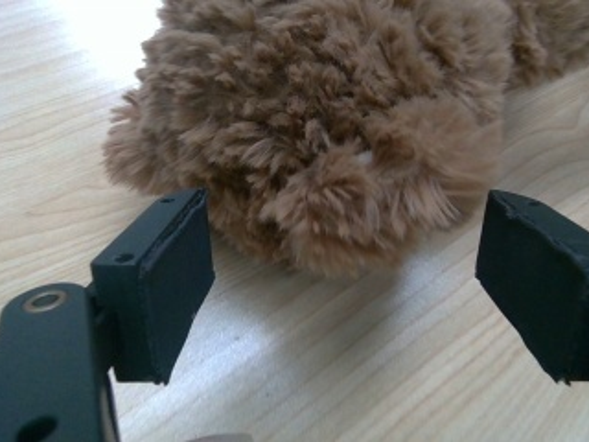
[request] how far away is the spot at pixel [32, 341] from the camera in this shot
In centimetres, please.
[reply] Roughly 6.4cm from the viewpoint.
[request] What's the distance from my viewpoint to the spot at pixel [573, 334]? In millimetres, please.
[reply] About 72mm from the camera.
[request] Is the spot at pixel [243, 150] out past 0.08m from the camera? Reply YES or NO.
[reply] YES
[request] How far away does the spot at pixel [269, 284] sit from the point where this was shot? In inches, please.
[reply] Depth: 7.1in.
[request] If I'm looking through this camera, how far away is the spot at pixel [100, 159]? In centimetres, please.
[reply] The camera is 21.2cm from the spot at pixel [100, 159].
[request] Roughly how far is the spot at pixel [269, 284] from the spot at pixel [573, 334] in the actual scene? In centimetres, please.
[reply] About 12.5cm apart.
